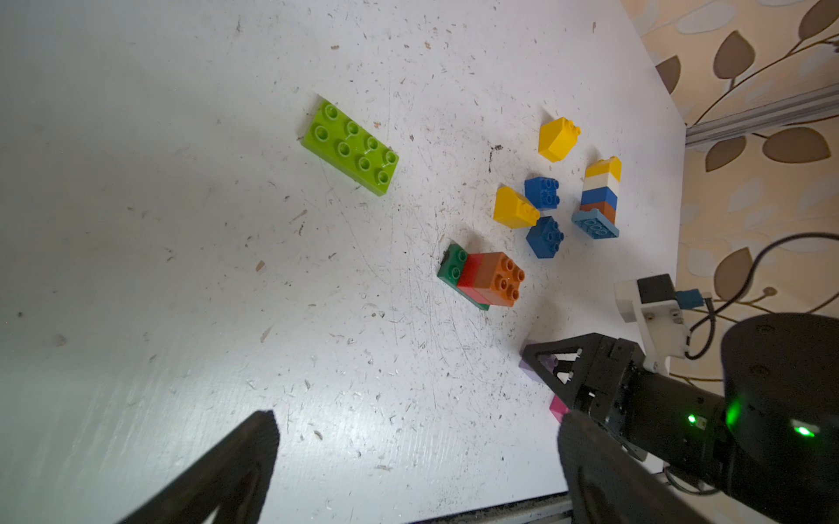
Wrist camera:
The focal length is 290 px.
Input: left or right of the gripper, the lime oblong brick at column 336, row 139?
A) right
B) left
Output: B)
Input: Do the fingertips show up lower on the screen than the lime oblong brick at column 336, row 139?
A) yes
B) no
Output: A)
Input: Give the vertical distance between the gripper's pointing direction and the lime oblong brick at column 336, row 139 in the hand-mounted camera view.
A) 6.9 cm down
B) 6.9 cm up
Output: B)
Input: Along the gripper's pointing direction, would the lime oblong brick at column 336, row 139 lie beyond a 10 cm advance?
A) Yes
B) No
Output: A)
